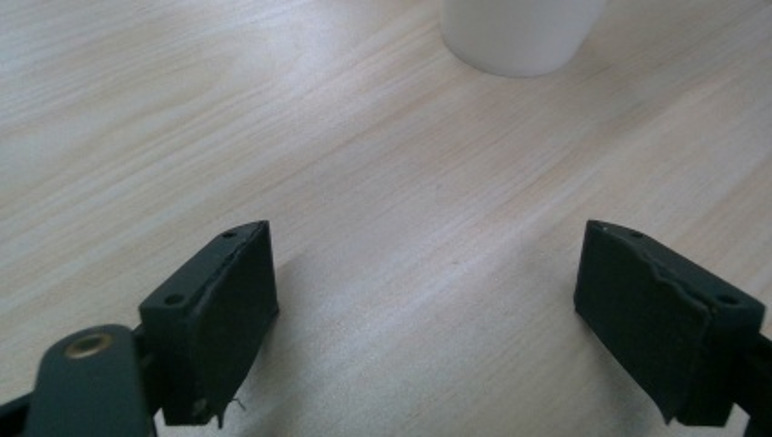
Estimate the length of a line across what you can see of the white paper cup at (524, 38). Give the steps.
Real size ~ 5.1 cm
Edges: (445, 38), (585, 38)
Apparent size = 585 - 445 = 140 px
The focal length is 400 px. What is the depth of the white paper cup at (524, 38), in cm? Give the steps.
Depth = focal length * real size / apparent size = 400 * 5.1 / 140 = 14.6 cm
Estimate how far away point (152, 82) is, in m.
0.15
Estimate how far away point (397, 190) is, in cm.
12.6
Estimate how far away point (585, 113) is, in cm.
14.2
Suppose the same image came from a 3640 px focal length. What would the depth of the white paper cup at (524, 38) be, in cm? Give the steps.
Depth = focal length * real size / apparent size = 3640 * 5.1 / 140 = 132.6 cm
